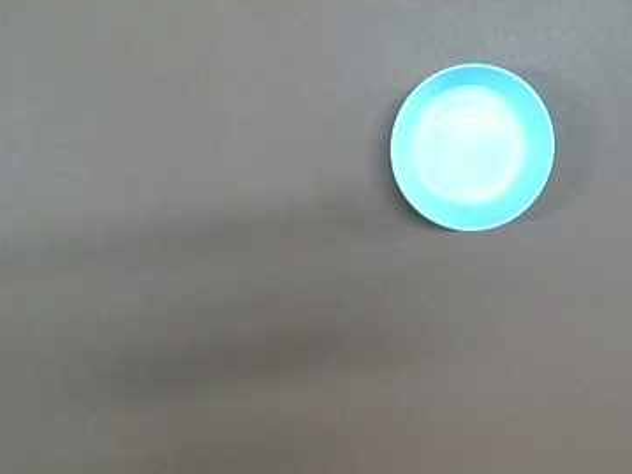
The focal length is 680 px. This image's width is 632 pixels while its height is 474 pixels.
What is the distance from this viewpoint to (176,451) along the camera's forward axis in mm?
609

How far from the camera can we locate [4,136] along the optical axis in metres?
0.585

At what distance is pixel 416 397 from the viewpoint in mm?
573

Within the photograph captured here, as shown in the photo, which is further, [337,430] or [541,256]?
[337,430]

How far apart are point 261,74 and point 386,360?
0.252 meters

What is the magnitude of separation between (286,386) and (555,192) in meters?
0.278

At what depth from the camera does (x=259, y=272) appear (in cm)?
57.4

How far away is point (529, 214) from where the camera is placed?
537 mm

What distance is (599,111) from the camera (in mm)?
517

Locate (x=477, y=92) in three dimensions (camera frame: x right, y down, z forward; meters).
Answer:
(0.125, -0.110, 0.522)

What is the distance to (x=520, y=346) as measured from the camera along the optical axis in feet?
1.818

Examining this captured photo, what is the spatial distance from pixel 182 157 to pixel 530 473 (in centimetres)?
39.9

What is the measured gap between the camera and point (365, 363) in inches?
22.62

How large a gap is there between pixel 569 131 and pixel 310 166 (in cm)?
20.6

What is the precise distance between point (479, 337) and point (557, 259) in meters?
0.091

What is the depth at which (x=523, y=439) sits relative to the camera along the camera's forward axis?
566mm

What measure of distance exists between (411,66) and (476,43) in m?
0.052

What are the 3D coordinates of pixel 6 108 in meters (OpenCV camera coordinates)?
(-0.243, -0.100, 0.581)

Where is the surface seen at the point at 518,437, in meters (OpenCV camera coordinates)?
(0.176, 0.175, 0.566)

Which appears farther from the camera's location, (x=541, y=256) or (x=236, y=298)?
(x=236, y=298)
